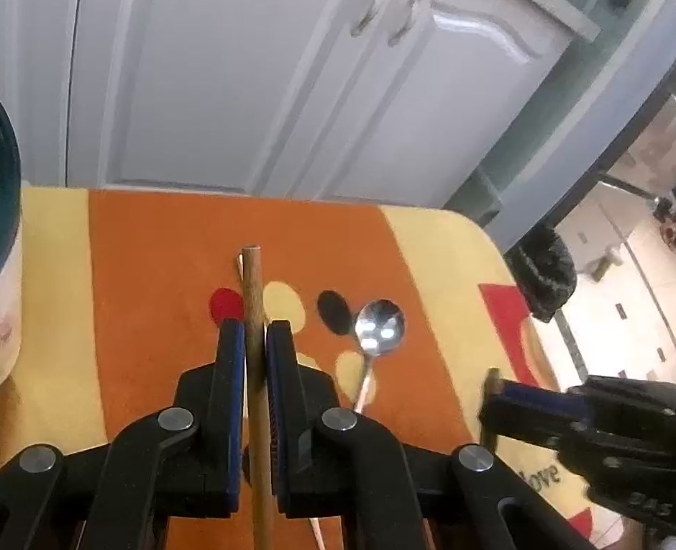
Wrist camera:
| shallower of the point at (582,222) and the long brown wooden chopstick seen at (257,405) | the long brown wooden chopstick seen at (257,405) |
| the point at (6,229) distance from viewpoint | 13.0cm |
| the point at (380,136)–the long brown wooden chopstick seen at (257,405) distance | 80.1cm |
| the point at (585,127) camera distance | 80.3cm |
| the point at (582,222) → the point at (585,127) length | 137.3cm |
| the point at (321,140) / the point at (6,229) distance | 72.2cm |
